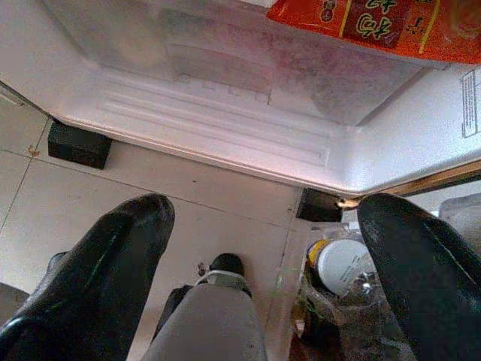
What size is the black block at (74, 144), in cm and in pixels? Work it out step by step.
Actual size ≈ 11.7 cm
Endpoints: (48, 137), (107, 154)
Apparent size = √((107 - 48)² + (154 - 137)²) = 61 px
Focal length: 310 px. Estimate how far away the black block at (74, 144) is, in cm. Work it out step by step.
Depth = focal length × actual size / apparent size = 310 × 11.7 / 61 = 59.5 cm
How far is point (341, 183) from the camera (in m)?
0.54
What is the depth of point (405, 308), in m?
0.08
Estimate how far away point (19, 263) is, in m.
0.60
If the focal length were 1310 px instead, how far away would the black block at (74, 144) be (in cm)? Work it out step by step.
Depth = focal length × actual size / apparent size = 1310 × 11.7 / 61 = 251.3 cm
